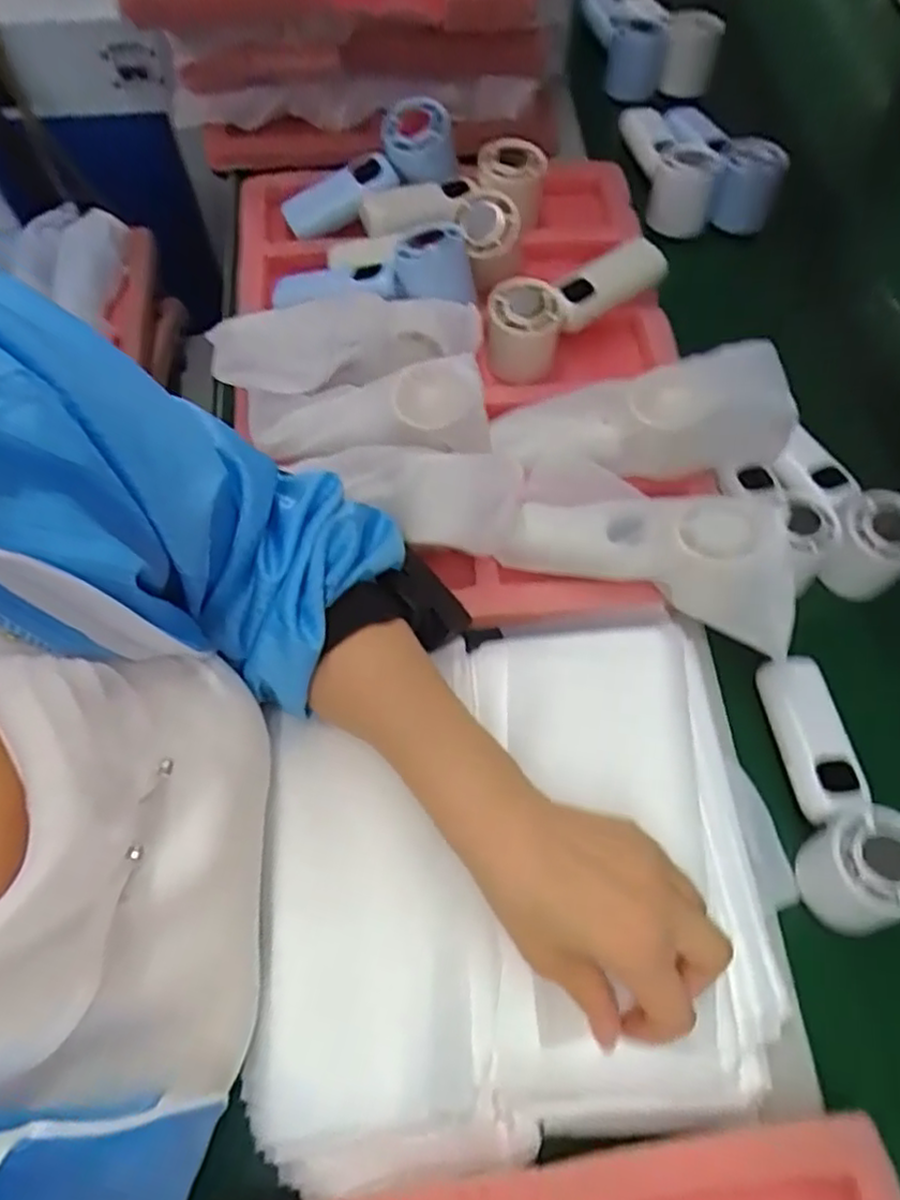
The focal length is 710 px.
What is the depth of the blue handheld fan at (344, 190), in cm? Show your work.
Opposite edges: (281, 208), (452, 129)
Physical size ≈ 15.8 cm
Size in the image = √((452 - 281)² + (208 - 129)²) = 188 px
Depth = focal length × physical size / size in the image = 710 × 15.8 / 188 = 59.7 cm
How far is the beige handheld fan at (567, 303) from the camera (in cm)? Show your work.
Opposite edges: (492, 370), (651, 241)
Physical size ≈ 15.9 cm
Size in the image = √((651 - 492)² + (370 - 241)²) = 205 px
Depth = focal length × physical size / size in the image = 710 × 15.9 / 205 = 55.1 cm
